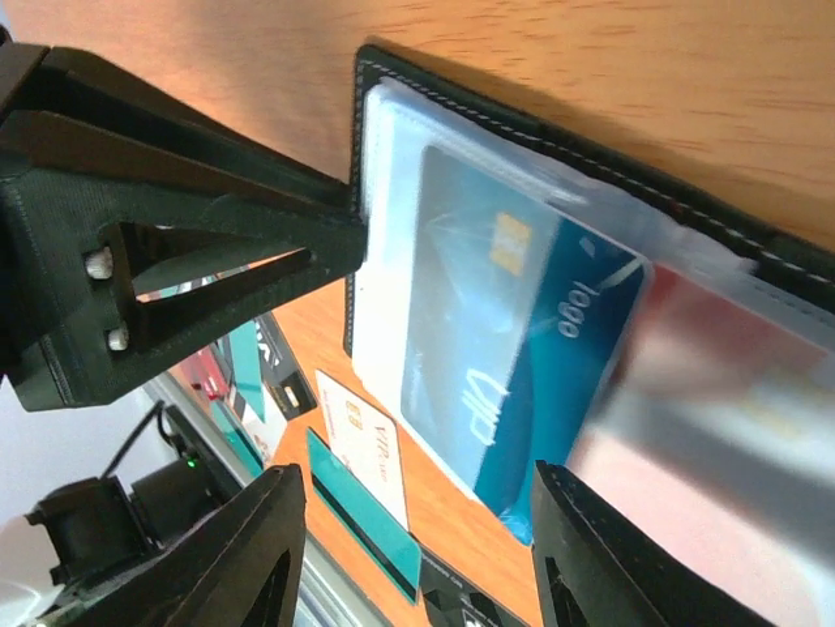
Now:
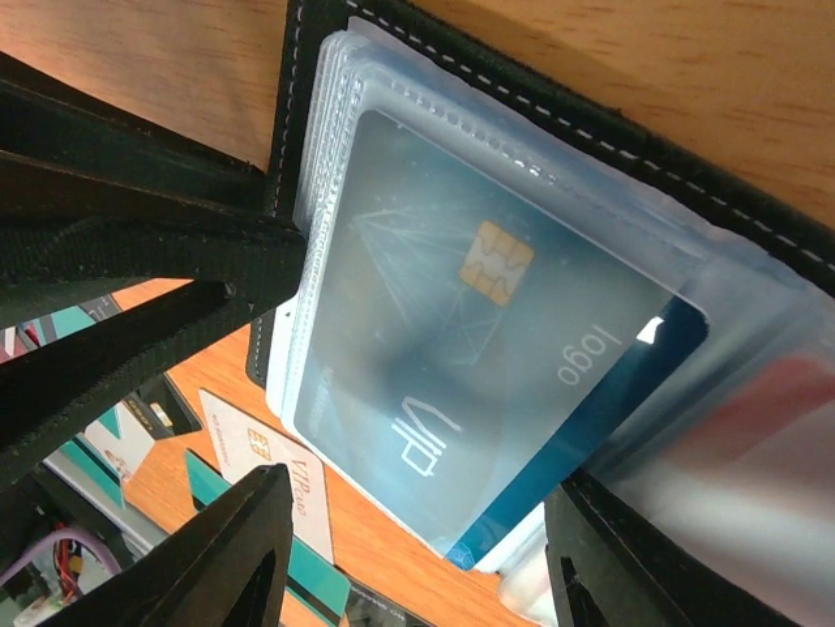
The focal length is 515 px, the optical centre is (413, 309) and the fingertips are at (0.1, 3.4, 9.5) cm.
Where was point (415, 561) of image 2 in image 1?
[466, 520]
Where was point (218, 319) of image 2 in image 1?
[305, 276]
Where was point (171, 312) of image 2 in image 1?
[277, 267]
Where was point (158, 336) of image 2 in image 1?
[266, 282]
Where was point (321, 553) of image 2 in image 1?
[399, 520]
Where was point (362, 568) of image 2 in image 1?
[428, 534]
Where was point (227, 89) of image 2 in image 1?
[330, 135]
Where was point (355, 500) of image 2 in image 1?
[423, 464]
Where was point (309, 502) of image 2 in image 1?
[389, 467]
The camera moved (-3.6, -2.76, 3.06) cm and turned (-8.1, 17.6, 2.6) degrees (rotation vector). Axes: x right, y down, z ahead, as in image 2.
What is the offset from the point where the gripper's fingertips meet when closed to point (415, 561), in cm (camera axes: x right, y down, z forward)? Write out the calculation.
Same point in image 1: (466, 520)
Lens distortion: small
With the camera's turn undone = (466, 520) rotated by (8.1, -17.6, -2.6) degrees = (315, 442)
Shift in y = 442 - 561 = -119 px
Pixels from centre = 442 - 309 = 133 px
Depth = (focal length * move down - pixels from centre * move ahead) / shift = (515 * (-2.76) - 133 * 3.06) / (-119) = (-1421.4 - 406.98) / (-119) = -1828.38 / (-119) = 15.4 cm
Right of the camera = (x - centre x) * depth / focal length = (415 - 413) * 15.4 / 515 = 0.1 cm
Down from the camera = (y - centre y) * depth / focal length = (561 - 309) * 15.4 / 515 = 7.5 cm
From the fingertips = (right, down, depth) - fingertips = (0.1, 7.5, 15.4) - (0.1, 3.4, 9.5) = (0.0, 4.1, 5.9) cm
Between the fingers? no
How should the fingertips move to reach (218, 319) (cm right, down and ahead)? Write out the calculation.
Same point in image 1: (305, 276)
Lens distortion: small
With the camera's turn undone = (305, 276) rotated by (8.1, -17.6, -2.6) degrees = (114, 202)
Shift in y = 202 - 319 = -117 px
Pixels from centre = 202 - 309 = -107 px
Depth = (focal length * move down - pixels from centre * move ahead) / shift = (515 * (-2.76) - (-107) * 3.06) / (-117) = (-1421.4 - (-327.42)) / (-117) = -1093.98 / (-117) = 9.4 cm
Right of the camera = (x - centre x) * depth / focal length = (218 - 413) * 9.4 / 515 = -3.6 cm
Down from the camera = (y - centre y) * depth / focal length = (319 - 309) * 9.4 / 515 = 0.2 cm
From the fingertips = (right, down, depth) - fingertips = (-3.6, 0.2, 9.4) - (0.1, 3.4, 9.5) = (-3.7, -3.2, -0.1) cm
Between the fingers? no
